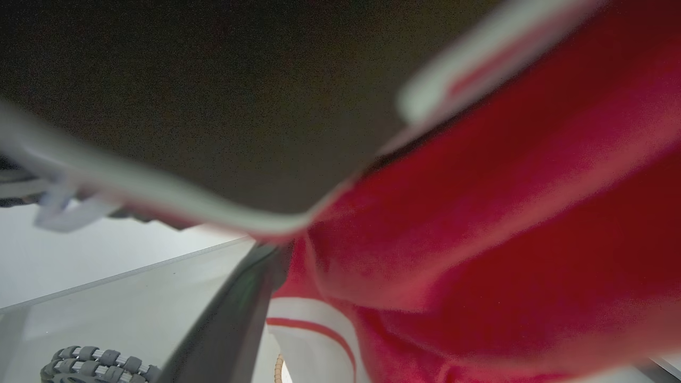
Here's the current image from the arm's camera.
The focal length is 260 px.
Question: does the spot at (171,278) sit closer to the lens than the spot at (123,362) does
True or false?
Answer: False

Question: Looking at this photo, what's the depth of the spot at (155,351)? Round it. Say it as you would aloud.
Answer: Forty-seven centimetres

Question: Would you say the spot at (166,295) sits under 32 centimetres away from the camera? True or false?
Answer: False

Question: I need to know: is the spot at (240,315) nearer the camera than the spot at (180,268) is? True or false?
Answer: True

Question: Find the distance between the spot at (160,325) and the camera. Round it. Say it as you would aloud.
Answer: Forty-nine centimetres

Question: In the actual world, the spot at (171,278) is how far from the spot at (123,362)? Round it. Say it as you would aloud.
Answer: Twenty-four centimetres

